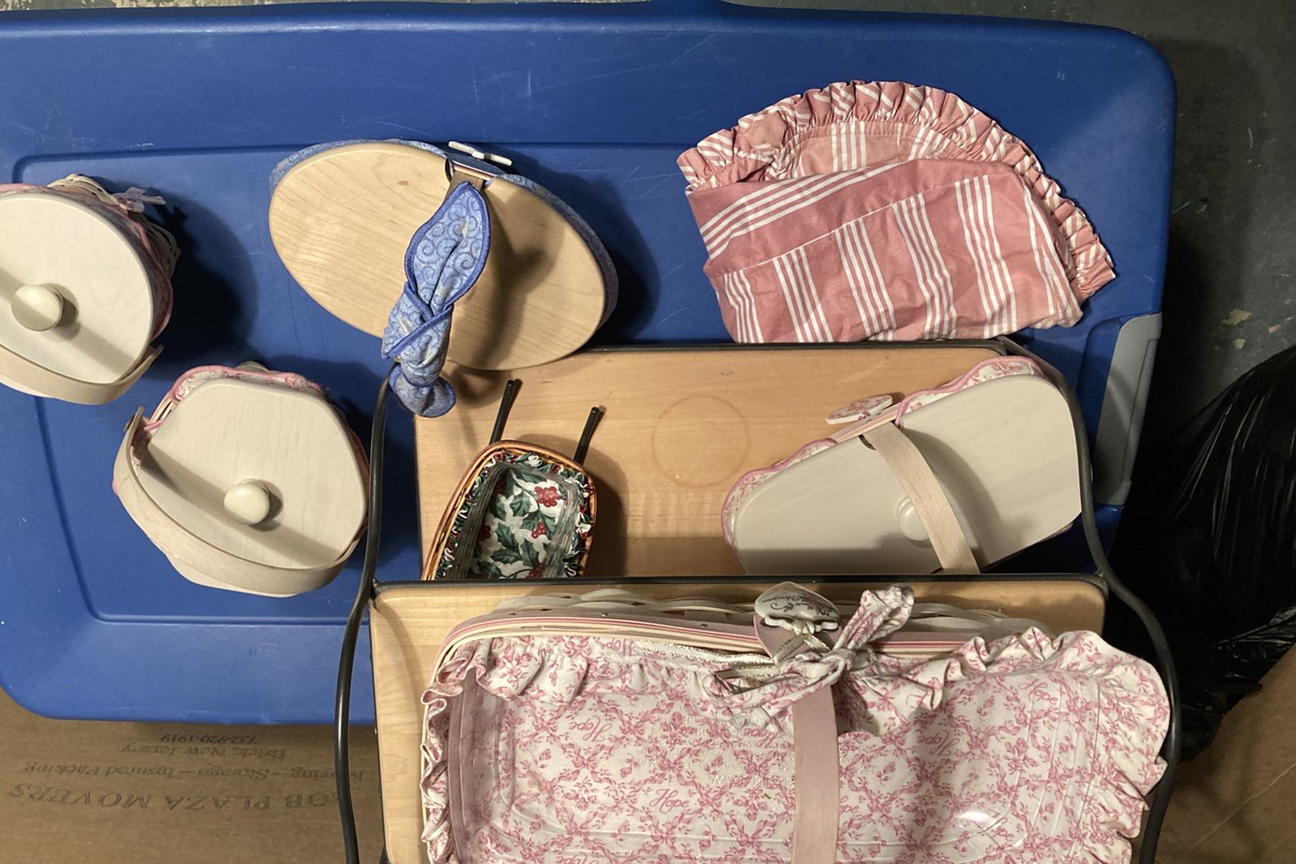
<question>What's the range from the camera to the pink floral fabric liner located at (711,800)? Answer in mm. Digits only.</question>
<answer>767</answer>
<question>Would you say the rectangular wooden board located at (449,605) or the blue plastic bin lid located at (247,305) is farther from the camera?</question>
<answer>blue plastic bin lid</answer>
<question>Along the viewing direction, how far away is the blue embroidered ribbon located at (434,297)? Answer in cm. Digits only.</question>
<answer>69.8</answer>
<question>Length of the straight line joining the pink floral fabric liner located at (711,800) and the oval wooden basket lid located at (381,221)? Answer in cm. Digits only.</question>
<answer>40.2</answer>
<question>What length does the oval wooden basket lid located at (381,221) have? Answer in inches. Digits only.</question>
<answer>8.5</answer>
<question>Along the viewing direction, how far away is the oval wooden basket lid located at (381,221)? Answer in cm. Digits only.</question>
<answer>75.1</answer>
